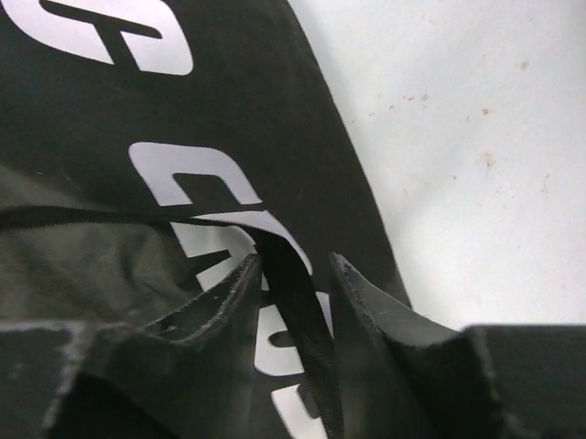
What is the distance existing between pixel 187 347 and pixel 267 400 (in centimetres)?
15.9

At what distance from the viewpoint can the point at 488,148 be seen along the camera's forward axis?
0.820 ft

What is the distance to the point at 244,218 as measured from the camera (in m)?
0.205

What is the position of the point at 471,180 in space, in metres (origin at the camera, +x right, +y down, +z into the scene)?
(0.120, -0.029, 0.245)

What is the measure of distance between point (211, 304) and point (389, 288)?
154 millimetres

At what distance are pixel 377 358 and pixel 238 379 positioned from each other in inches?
1.95

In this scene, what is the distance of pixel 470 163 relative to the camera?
0.246 metres

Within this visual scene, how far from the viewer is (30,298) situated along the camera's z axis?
186 millimetres

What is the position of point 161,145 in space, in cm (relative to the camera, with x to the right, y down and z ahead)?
(-7.5, -4.2, 19.9)

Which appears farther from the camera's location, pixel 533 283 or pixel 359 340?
pixel 533 283

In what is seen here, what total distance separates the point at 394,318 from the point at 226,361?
39 mm

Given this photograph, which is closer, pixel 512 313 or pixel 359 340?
pixel 359 340

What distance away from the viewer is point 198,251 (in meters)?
0.204

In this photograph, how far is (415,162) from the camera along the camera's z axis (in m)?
0.240

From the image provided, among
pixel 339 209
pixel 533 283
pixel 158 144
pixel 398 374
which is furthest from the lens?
pixel 533 283

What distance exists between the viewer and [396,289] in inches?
8.87

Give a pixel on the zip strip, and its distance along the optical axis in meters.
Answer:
[298,301], 0.207 meters

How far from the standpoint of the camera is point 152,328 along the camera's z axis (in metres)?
0.075
